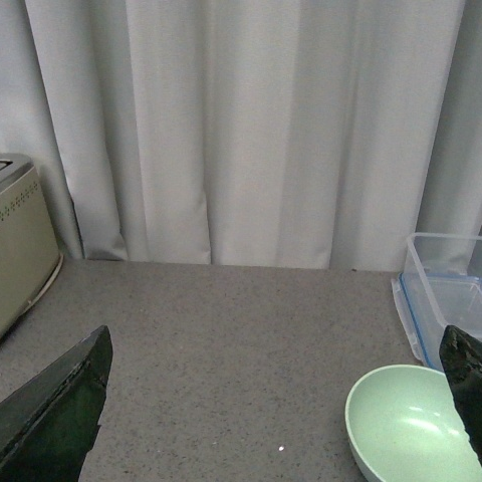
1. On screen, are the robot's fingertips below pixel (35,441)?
No.
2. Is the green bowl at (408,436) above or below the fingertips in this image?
In the image, the green bowl at (408,436) is below the fingertips.
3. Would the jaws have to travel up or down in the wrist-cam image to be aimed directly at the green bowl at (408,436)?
The gripper should go down.
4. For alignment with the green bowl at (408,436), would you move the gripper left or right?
Right, as far as I can tell.
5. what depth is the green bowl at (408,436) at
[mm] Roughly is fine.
Looks like 383 millimeters.
